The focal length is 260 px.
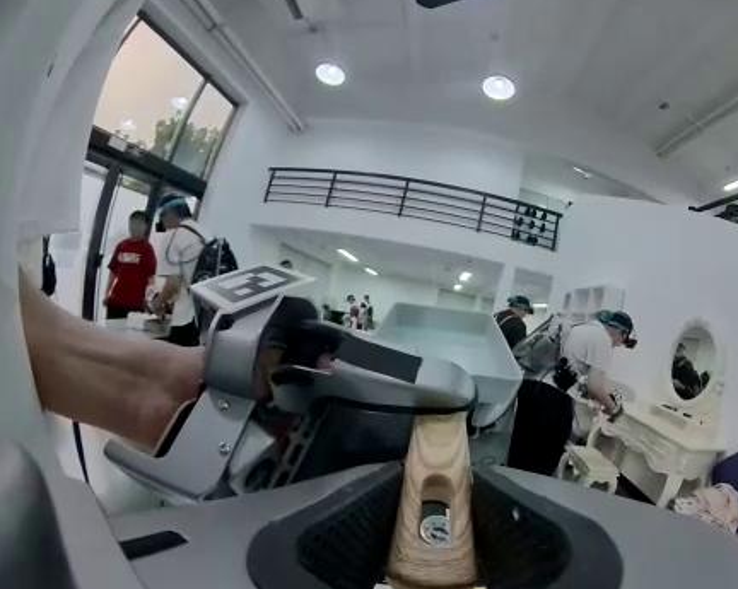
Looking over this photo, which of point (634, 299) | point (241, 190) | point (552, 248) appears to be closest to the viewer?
point (634, 299)

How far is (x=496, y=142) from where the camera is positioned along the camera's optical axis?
14.991 ft

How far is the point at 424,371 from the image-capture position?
0.420ft

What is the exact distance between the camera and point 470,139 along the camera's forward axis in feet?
15.541

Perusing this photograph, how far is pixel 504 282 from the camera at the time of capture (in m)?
4.145

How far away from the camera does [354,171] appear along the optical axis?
5197 mm

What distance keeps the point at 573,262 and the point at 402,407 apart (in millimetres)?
4385

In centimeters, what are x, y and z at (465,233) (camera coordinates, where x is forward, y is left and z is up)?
(442.7, -168.1, 114.8)

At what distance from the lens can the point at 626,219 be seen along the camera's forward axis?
6.866ft

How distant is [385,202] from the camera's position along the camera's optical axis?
493.2cm

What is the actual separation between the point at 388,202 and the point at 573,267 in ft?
11.283

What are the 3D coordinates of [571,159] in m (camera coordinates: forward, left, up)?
(4.110, -3.917, 3.010)

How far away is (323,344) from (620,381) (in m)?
2.847

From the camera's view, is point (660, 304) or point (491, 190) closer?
point (660, 304)

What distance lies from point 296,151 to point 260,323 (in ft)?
21.931

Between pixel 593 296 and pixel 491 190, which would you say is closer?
pixel 593 296

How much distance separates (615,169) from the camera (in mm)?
3785

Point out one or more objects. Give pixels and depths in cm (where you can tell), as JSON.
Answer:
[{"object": "tall window", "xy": [159, 98]}, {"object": "black-railed balcony", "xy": [407, 198], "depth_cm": 481.3}]
